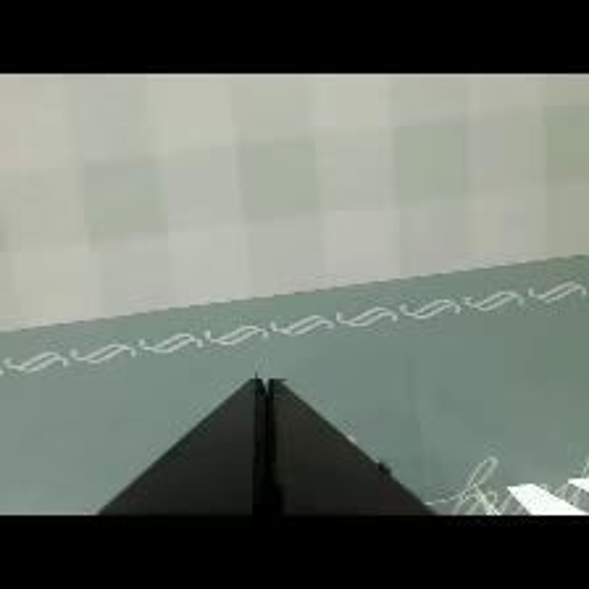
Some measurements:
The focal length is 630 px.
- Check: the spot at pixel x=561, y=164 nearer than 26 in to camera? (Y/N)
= Y
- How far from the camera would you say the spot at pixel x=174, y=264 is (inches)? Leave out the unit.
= 12.7
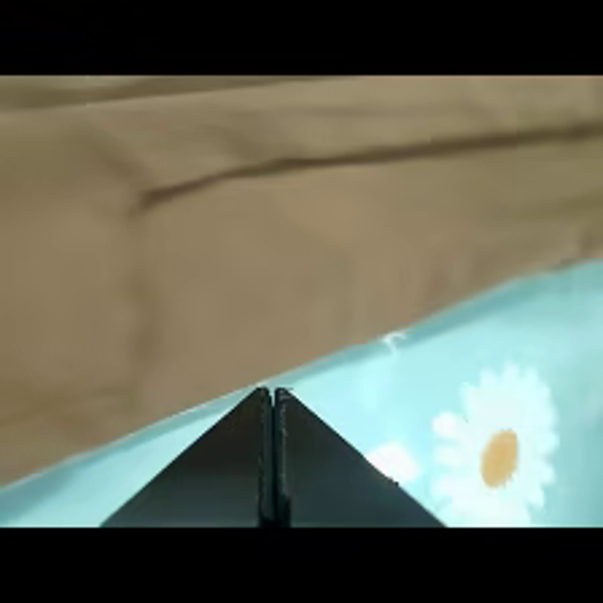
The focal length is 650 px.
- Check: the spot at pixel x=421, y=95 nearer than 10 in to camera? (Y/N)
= N
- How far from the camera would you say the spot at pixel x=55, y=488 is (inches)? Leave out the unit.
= 9.8
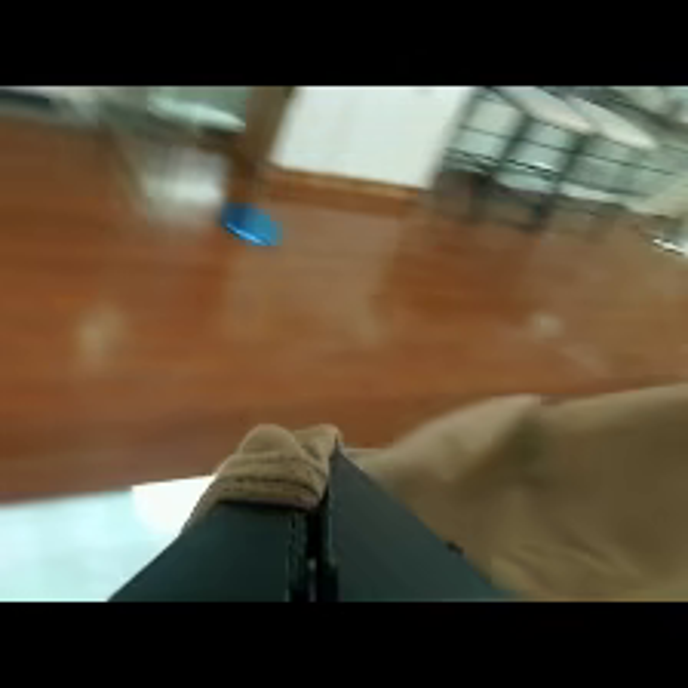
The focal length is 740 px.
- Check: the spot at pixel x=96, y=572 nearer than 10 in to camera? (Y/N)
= N
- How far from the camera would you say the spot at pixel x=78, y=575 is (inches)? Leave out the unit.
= 28.4
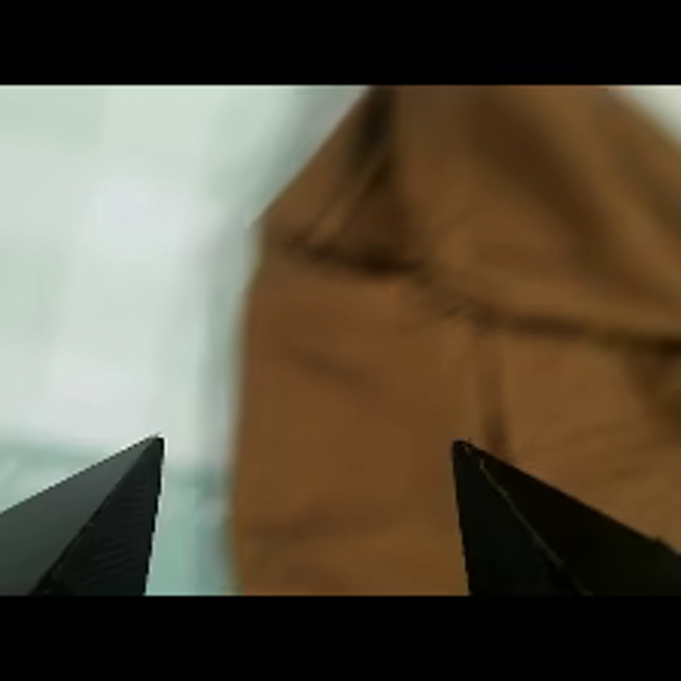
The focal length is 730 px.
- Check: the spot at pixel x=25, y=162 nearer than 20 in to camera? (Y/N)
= Y
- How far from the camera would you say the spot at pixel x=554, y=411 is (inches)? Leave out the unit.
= 14.0
